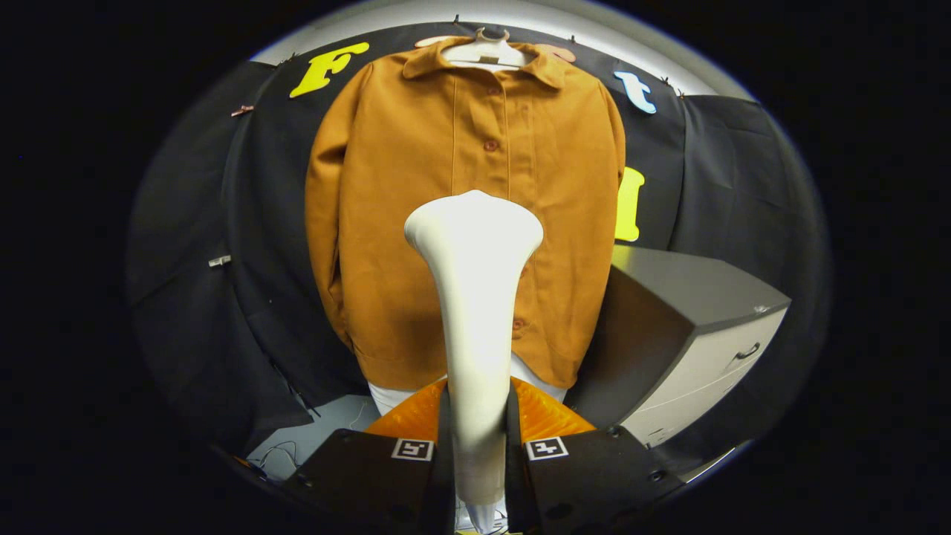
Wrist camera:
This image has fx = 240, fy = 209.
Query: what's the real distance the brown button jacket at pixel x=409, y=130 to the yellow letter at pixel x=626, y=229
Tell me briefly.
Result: 80.0 cm or so.
